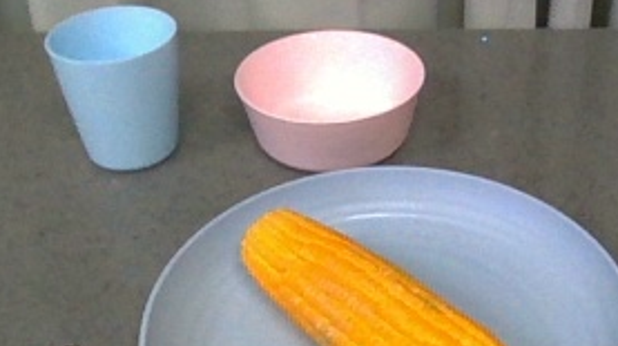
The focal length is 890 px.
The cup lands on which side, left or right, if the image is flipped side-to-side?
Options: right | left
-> right
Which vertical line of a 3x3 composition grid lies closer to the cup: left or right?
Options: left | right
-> left
